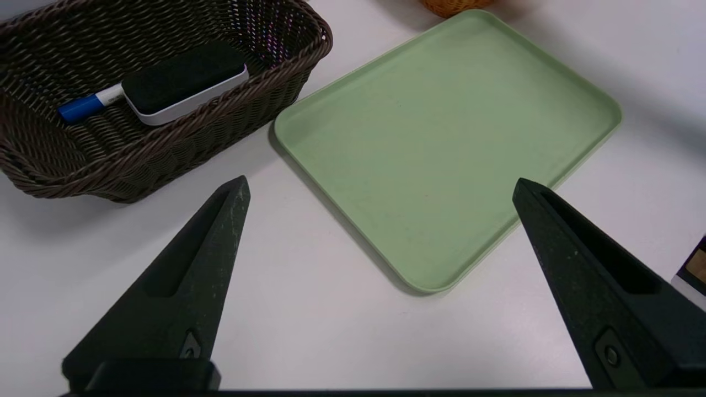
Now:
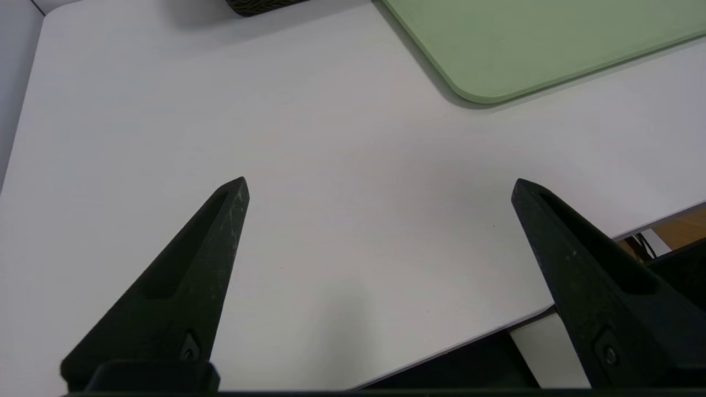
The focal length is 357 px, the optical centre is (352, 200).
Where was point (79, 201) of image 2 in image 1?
out of view
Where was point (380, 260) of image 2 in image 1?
out of view
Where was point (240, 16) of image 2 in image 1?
[123, 205]
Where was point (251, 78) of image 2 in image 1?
hidden
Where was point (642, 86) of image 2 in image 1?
hidden
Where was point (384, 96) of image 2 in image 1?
[334, 299]
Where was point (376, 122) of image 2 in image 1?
[339, 339]
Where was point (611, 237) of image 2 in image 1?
out of view
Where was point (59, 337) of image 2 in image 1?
out of view
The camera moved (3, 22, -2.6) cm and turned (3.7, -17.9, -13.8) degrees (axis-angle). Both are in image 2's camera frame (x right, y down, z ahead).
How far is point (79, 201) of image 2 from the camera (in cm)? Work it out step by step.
Same point in image 1: out of view, so can't triangulate
Estimated depth ≈ 31.2 cm
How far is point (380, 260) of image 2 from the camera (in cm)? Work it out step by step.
Same point in image 1: out of view, so can't triangulate
Estimated depth ≈ 25.4 cm
